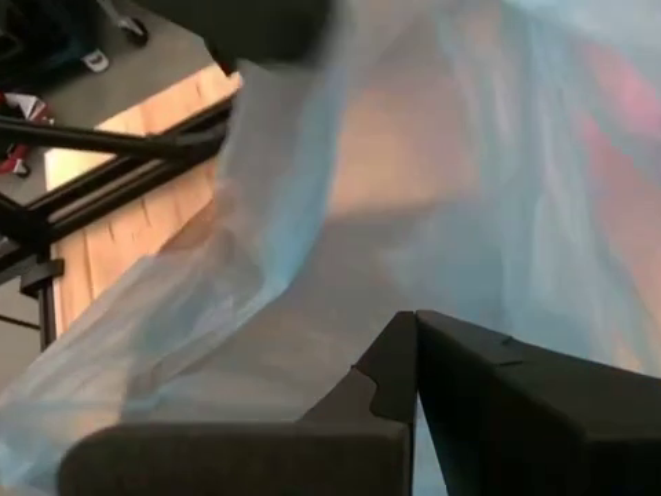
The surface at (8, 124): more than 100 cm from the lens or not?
No
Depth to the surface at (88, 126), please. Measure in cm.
210.1 cm
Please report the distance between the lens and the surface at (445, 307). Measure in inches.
13.2 in
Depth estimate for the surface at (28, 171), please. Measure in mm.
2000 mm
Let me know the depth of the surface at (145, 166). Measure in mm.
628 mm
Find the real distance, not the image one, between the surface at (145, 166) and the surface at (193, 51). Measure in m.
1.770 m
